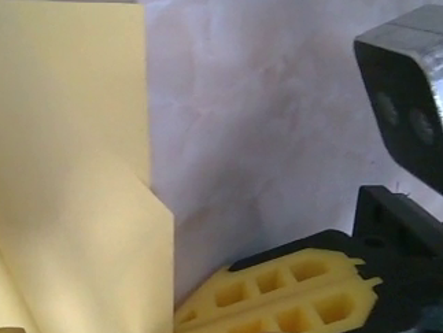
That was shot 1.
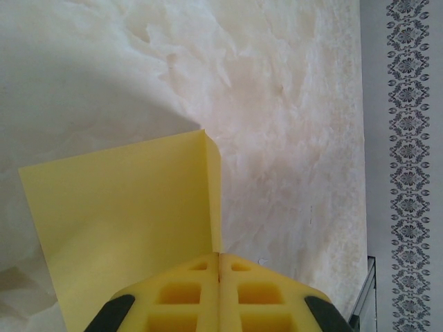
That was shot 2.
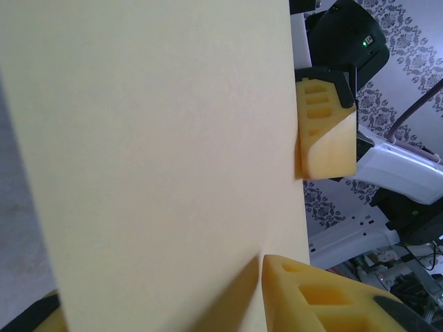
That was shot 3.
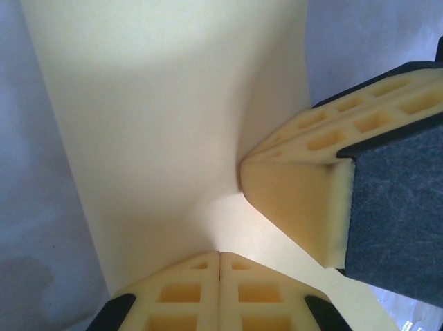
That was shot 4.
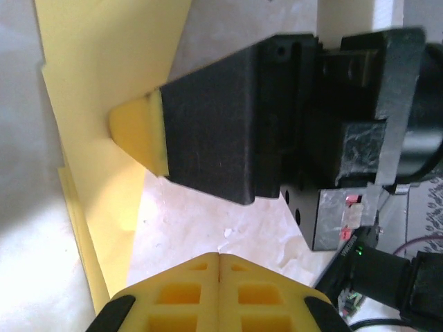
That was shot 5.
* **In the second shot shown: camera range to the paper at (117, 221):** 12.2 centimetres
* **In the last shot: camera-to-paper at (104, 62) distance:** 12.0 centimetres
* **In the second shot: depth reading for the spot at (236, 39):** 19.5 centimetres
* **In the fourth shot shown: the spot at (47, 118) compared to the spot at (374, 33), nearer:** The spot at (47, 118)
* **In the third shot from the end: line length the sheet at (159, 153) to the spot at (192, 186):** 1.3 centimetres
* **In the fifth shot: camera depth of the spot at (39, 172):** 10.8 centimetres
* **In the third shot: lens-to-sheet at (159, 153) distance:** 5.7 centimetres
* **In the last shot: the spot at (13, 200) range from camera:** 10.3 centimetres
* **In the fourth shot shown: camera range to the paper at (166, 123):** 7.8 centimetres
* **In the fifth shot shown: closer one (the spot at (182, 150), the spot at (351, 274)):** The spot at (182, 150)
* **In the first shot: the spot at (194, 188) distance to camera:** 16.8 centimetres
